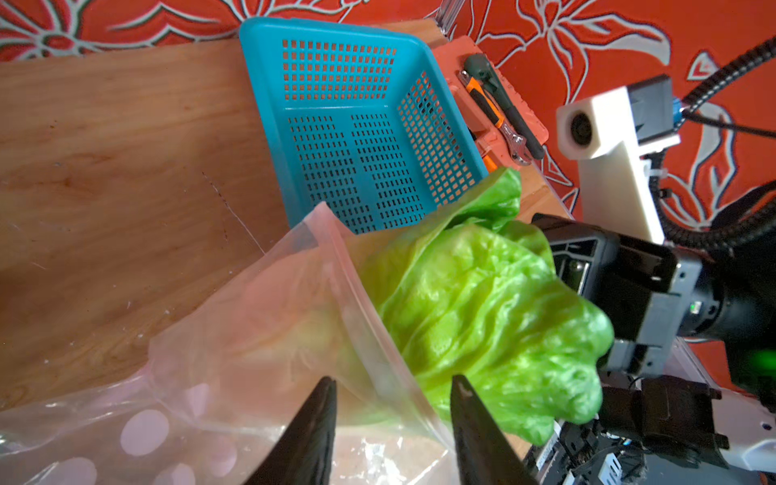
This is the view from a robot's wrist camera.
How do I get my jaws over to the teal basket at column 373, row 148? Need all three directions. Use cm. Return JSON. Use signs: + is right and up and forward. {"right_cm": -3.1, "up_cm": 0.4, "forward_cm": 39.8}
